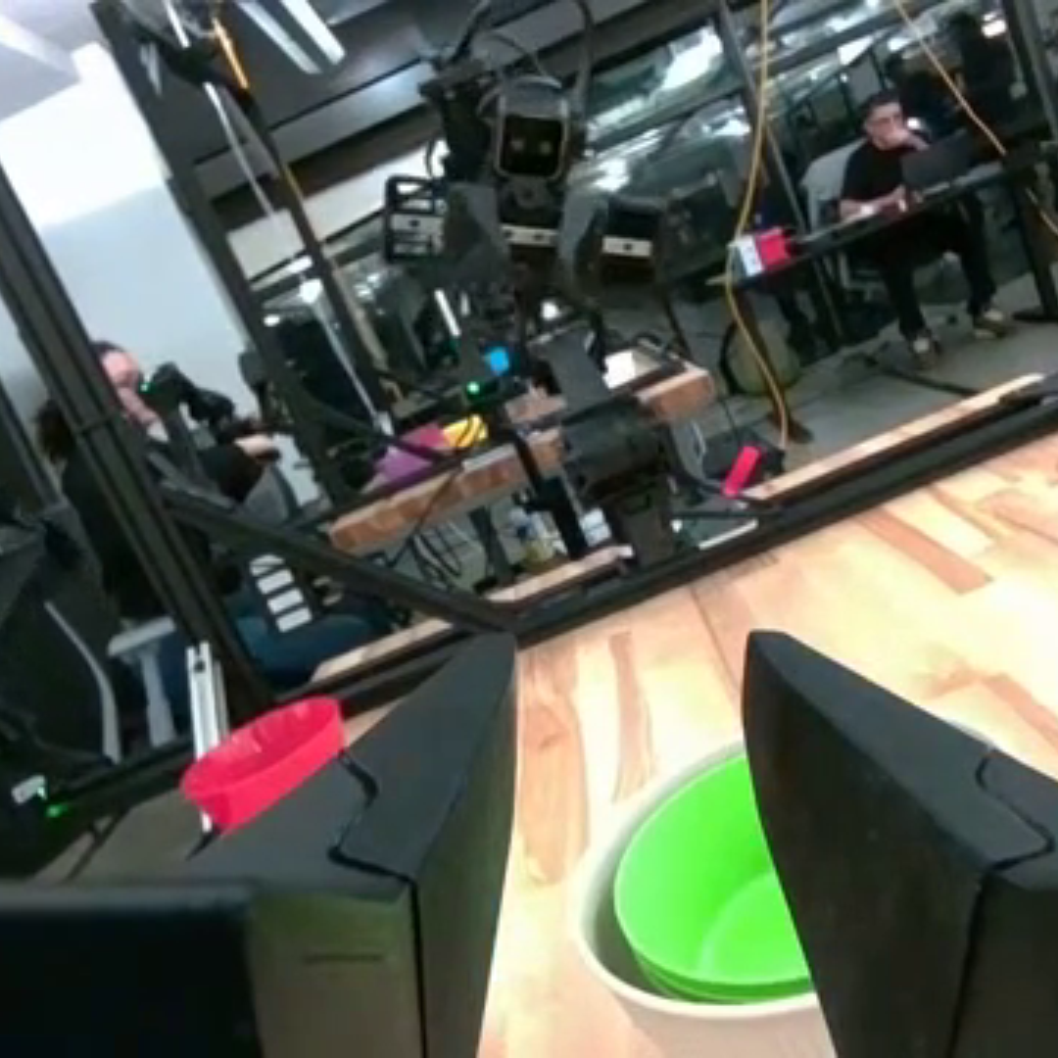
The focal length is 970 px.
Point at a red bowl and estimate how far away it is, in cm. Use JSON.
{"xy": [263, 759], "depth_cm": 68.7}
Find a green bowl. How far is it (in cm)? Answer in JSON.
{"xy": [727, 880], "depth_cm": 34.5}
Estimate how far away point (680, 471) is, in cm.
80.6
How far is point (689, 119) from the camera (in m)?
3.872
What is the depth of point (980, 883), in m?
0.061
